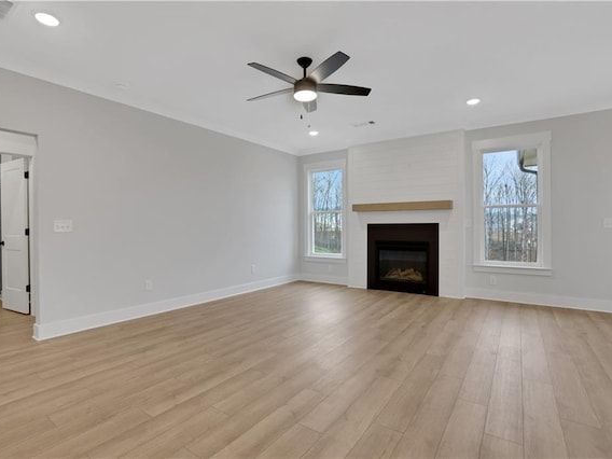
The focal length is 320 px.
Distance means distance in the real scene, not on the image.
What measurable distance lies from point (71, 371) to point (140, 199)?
7.40 ft

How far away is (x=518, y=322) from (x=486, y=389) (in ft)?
6.85

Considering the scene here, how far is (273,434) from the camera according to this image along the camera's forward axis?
179cm

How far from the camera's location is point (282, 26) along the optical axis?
264 cm

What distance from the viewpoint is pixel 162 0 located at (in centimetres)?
230

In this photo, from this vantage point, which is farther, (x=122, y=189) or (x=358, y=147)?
(x=358, y=147)

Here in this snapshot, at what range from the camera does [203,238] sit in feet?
16.4

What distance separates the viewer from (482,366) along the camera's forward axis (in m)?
2.72

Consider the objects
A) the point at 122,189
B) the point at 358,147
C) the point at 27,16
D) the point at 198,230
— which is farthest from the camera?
the point at 358,147

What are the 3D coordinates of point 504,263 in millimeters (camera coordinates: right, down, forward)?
(3120, 534, 5225)

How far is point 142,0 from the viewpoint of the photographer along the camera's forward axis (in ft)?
7.51

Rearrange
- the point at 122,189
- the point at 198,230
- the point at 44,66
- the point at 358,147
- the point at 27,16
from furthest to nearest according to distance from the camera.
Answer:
the point at 358,147
the point at 198,230
the point at 122,189
the point at 44,66
the point at 27,16

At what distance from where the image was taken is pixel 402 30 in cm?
276

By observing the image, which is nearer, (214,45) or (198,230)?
(214,45)

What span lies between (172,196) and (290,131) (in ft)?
7.65

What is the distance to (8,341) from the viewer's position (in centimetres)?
322

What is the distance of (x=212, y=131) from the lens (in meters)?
5.13

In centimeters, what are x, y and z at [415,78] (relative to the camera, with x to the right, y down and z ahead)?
(121, -169, 366)

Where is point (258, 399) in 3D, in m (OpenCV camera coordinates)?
(-0.33, 1.14, 2.16)

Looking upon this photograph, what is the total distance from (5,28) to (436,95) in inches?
174

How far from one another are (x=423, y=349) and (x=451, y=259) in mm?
2759

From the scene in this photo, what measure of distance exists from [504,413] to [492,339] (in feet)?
4.93
